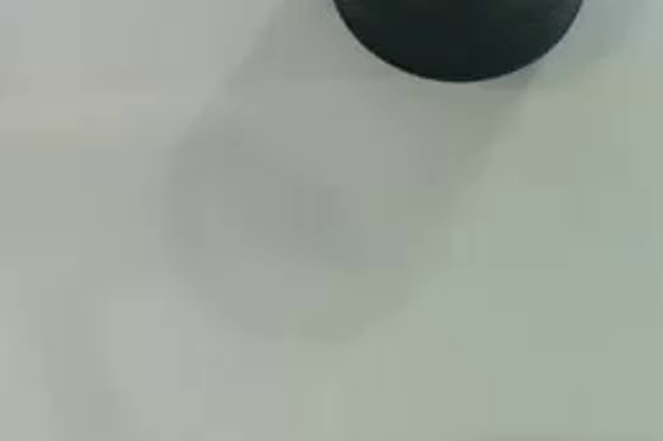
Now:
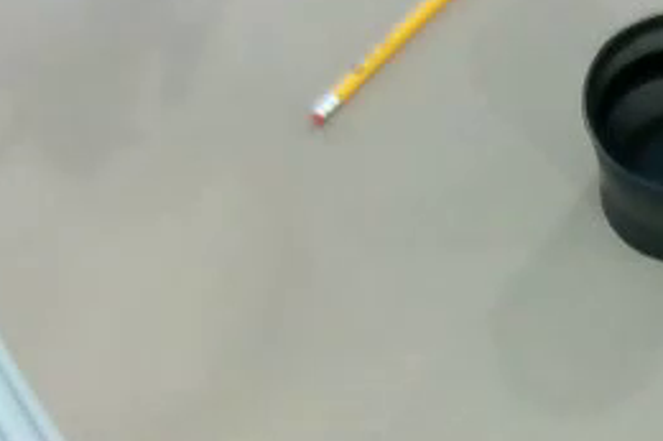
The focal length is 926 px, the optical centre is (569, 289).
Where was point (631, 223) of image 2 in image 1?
[389, 8]
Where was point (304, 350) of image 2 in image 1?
out of view
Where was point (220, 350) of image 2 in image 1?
out of view
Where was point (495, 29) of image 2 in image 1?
out of view
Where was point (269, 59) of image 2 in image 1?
out of view
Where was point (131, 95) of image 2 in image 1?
out of view
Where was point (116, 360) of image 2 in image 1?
out of view
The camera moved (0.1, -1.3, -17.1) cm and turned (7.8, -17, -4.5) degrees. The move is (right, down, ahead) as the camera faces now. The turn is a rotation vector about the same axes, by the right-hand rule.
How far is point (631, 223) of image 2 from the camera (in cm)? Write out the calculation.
Same point in image 1: (389, 8)
Lens distortion: too large to triangulate
Estimated depth ≈ 43.2 cm
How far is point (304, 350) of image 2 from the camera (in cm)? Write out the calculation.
Same point in image 1: out of view, so can't triangulate
Estimated depth ≈ 46.9 cm
